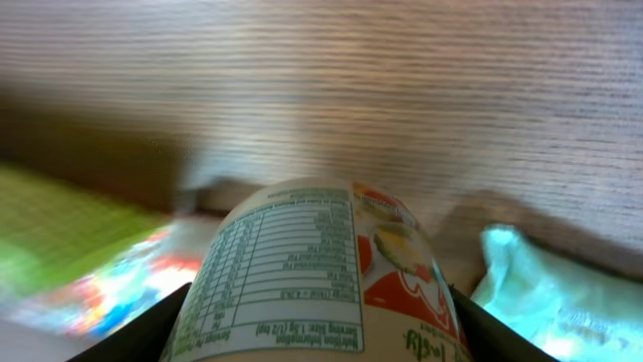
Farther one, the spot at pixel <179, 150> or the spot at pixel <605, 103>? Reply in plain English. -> Given the spot at pixel <179, 150> and the spot at pixel <605, 103>, the farther one from the lens is the spot at pixel <179, 150>.
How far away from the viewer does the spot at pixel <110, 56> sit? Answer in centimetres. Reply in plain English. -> The spot at pixel <110, 56> sits 12.0 centimeters from the camera.
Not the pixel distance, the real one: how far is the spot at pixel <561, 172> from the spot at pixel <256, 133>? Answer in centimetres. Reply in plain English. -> In the real scene, the spot at pixel <561, 172> and the spot at pixel <256, 133> are separated by 11.2 centimeters, point to point.
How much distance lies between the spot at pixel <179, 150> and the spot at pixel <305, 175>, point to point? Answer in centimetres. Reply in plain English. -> The straight-line distance between the spot at pixel <179, 150> and the spot at pixel <305, 175> is 5.5 centimeters.
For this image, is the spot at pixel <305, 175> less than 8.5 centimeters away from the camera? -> No
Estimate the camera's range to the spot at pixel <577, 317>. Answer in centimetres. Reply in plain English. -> Seen from the camera, the spot at pixel <577, 317> lies at a depth of 11.7 centimeters.
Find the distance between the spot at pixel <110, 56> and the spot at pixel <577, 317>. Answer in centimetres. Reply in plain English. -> distance from the spot at pixel <110, 56> to the spot at pixel <577, 317> is roughly 19.6 centimeters
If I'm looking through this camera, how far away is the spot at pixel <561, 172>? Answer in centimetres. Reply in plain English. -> The camera is separated from the spot at pixel <561, 172> by 11.5 centimeters.
